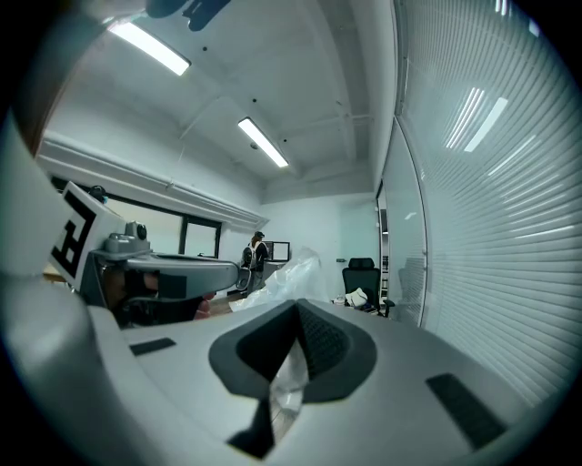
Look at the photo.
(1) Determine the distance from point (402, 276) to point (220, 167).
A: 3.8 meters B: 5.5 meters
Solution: A
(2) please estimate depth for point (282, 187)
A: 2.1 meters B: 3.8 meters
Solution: B
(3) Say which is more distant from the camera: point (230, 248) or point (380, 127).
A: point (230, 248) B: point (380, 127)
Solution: A
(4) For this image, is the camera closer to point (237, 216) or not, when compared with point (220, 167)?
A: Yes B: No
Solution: B
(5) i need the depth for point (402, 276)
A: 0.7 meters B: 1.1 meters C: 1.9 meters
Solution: B
